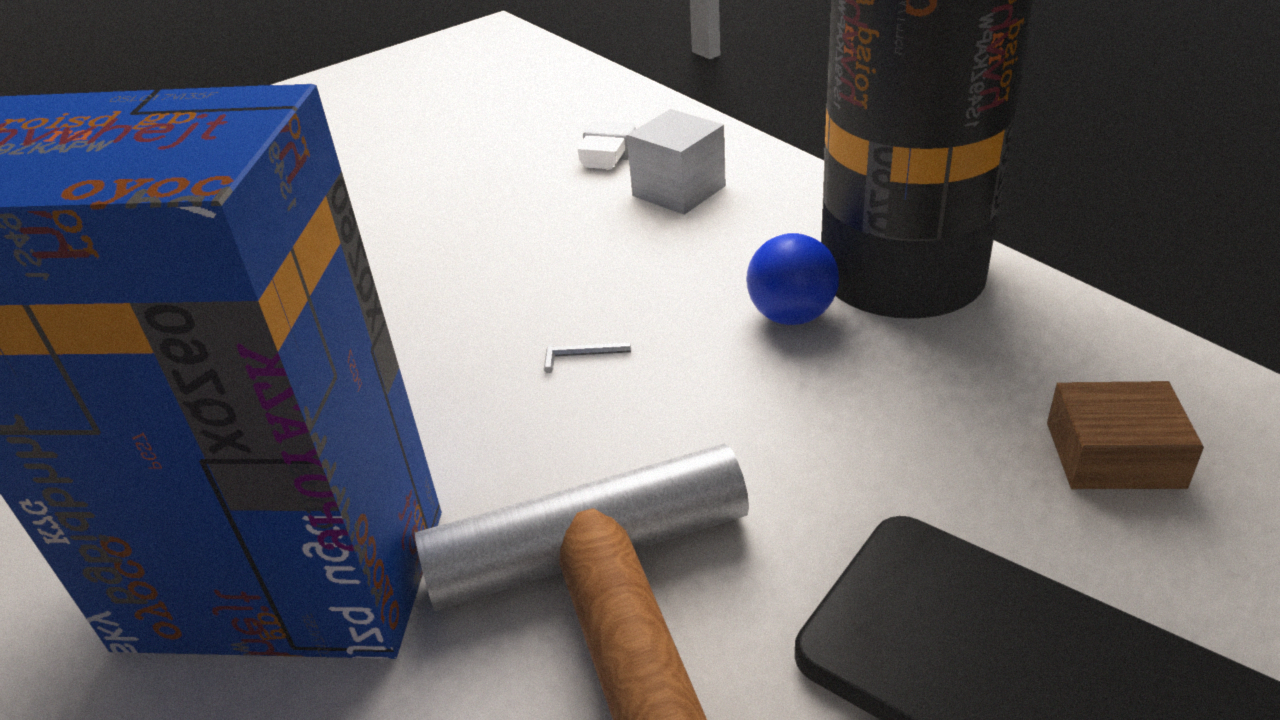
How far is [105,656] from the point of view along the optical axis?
32.9cm

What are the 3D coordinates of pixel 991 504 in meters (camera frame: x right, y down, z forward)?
(0.124, 0.051, 0.351)

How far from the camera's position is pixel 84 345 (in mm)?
244

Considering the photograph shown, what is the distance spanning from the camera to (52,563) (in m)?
0.301

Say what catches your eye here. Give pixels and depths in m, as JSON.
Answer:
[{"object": "hammer", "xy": [598, 566], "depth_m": 0.310}, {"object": "hex key", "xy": [582, 351], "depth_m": 0.433}]

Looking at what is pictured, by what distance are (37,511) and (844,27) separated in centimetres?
31.8

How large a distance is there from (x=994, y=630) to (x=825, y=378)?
13.6 cm

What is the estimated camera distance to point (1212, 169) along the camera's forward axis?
5.857 ft

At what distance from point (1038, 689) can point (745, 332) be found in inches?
7.82

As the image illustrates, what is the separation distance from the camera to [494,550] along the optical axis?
0.321m

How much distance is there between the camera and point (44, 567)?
0.362 m

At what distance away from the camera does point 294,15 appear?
2.808 meters

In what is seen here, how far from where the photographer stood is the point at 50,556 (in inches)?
11.76

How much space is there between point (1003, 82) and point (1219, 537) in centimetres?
17.9

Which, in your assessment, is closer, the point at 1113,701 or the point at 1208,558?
the point at 1113,701

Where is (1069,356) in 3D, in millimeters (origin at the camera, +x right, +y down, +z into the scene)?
(177, -1, 410)

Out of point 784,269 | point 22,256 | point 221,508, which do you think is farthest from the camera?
point 784,269

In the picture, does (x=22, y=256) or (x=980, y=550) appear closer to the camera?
(x=22, y=256)
